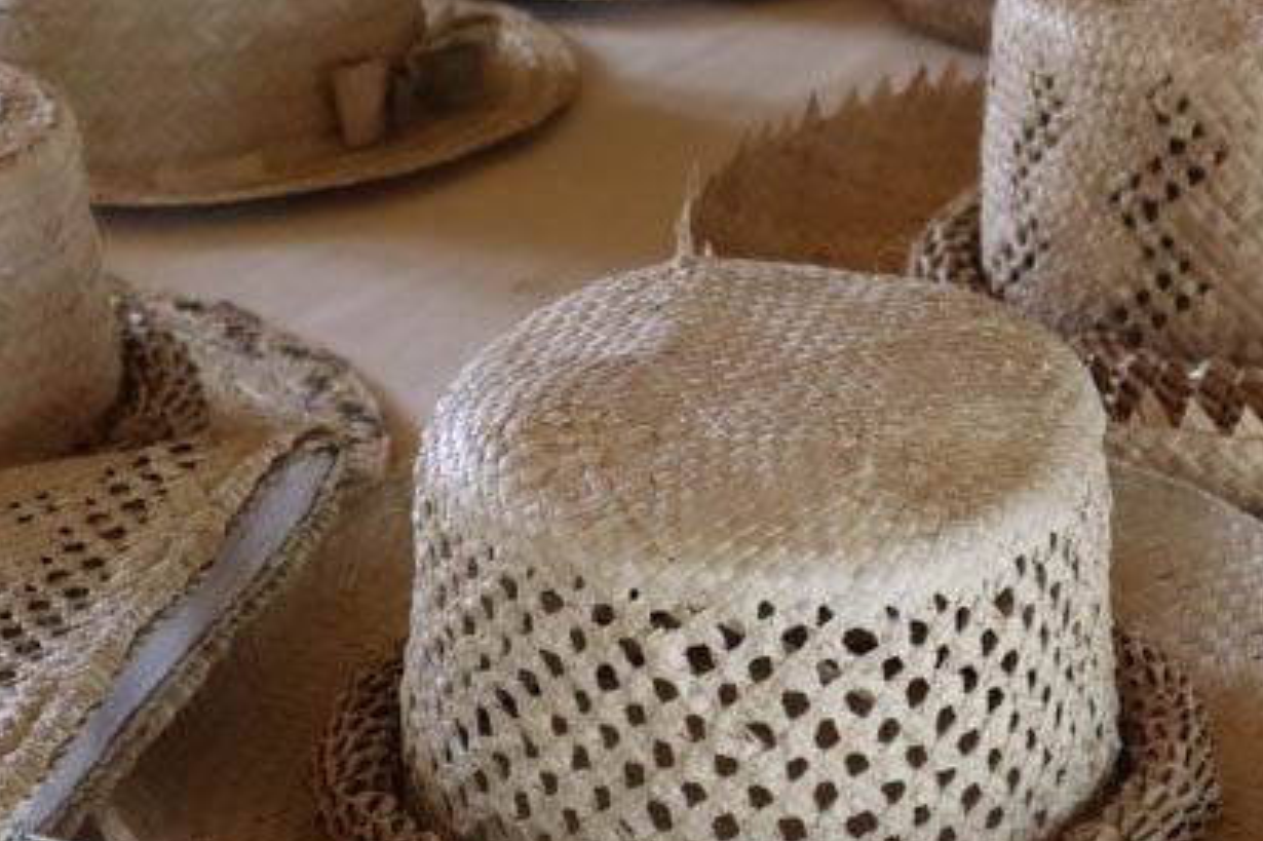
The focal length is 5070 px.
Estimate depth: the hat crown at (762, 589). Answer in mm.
around 1139 millimetres
